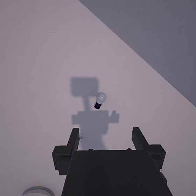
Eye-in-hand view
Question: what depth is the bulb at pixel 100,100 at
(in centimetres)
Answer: About 23.8 centimetres from the camera.

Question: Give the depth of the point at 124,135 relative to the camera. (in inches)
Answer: It's about 11.9 inches away.

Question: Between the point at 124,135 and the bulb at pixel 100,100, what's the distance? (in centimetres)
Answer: I'd say 13.8 centimetres.

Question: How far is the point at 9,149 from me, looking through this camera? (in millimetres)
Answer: The depth is 286 millimetres.

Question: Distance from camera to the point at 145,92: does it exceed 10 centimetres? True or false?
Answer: True.

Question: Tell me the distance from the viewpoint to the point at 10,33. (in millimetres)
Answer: 203 millimetres from the camera.

